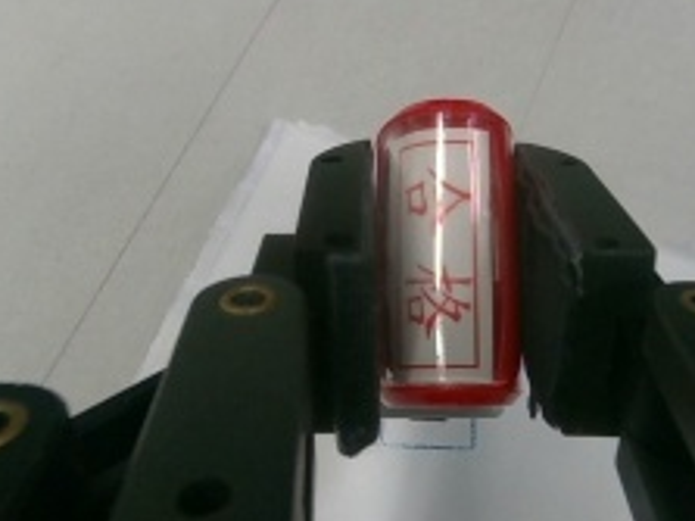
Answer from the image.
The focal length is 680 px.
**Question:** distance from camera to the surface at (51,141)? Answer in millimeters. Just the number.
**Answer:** 213

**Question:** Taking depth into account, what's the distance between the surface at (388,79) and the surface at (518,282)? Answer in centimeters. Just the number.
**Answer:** 12.9

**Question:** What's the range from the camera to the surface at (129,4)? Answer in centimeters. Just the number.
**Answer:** 23.1

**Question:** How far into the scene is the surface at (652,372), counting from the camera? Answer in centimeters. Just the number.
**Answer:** 7.5

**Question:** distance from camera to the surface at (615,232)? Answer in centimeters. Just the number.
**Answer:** 8.4

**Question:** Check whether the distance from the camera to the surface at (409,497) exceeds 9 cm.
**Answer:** yes

